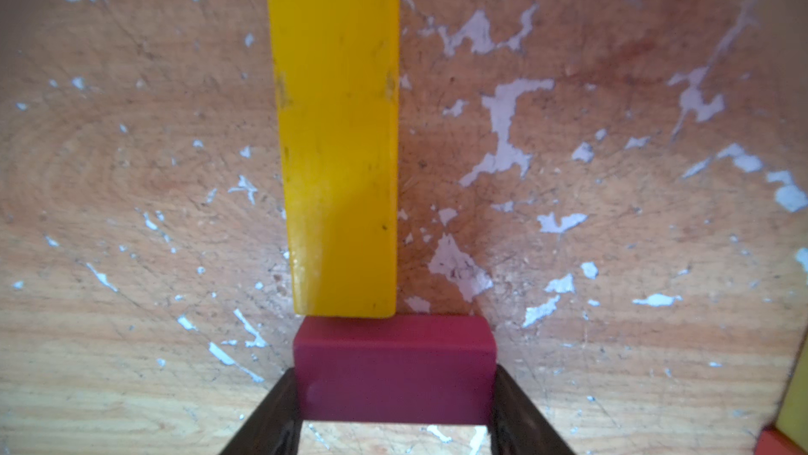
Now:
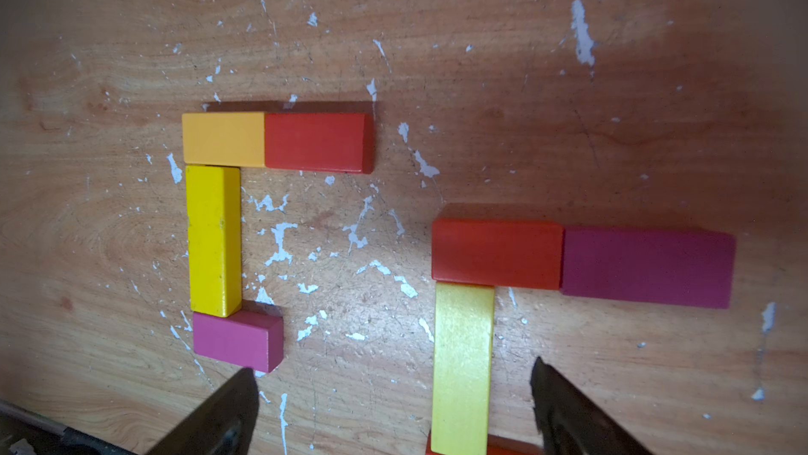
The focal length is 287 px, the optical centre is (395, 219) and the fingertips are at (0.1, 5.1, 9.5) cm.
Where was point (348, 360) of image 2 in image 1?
[629, 345]
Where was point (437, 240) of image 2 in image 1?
out of view
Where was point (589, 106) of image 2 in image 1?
out of view
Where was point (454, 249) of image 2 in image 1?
out of view
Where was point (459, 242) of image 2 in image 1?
out of view
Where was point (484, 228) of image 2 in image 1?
out of view
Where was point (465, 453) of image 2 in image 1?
out of view
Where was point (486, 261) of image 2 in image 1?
out of view
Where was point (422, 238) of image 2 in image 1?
out of view
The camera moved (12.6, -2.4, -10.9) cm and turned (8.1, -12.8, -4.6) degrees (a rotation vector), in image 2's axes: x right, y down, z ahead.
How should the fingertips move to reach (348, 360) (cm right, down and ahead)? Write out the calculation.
Same point in image 1: (629, 345)
Lens distortion: small
With the camera's turn undone = (629, 345) rotated by (-8.1, 12.8, 4.6) degrees = (778, 470)
Disparity in x = 778 − 348 = 430 px
Pixels from centre = 778 − 395 = 383 px
Depth = (focal length × move right − pixels from centre × move ahead) / disparity = (287 × 12.6 − 383 × (-10.9)) / 430 = (3616.2 − (-4174.7)) / 430 = 7790.9 / 430 = 18.1 cm
Right of the camera ≈ -3.0 cm
Down from the camera ≈ 8.3 cm
From the fingertips = (right, down, depth) − fingertips = (-3.0, 8.3, 18.1) − (0.1, 5.1, 9.5) = (-3.1, 3.2, 8.6) cm
Would the fingertips close on that exact spot? no
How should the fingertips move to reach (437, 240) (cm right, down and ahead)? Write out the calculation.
Same point in image 1: out of view, so can't triangulate
Depth ≈ 14.4 cm
Right of the camera = (x − centre x) × depth / focal length = (437 − 395) × 14.4 / 287 = 2.1 cm
Down from the camera = (y − centre y) × depth / focal length = (240 − 219) × 14.4 / 287 = 1.1 cm
From the fingertips = (right, down, depth) − fingertips = (2.1, 1.1, 14.4) − (0.1, 5.1, 9.5) = (2.0, -4.0, 4.9) cm
Would the fingertips close on that exact spot? no
